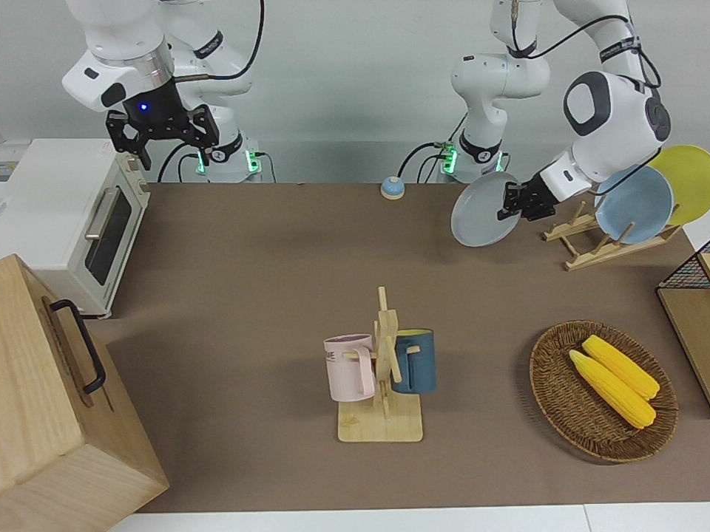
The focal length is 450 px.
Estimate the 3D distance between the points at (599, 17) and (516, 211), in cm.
38.0
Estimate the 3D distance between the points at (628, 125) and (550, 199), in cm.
19.1
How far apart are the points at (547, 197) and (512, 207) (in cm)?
9.0
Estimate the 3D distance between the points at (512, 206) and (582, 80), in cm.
27.1
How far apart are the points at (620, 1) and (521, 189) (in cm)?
35.9
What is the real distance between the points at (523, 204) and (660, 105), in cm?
28.3
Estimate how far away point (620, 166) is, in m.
0.76
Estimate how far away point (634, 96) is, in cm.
72.0
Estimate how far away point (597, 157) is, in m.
0.76
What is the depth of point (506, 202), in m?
0.93
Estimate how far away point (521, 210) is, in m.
0.96
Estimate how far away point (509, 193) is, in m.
0.91
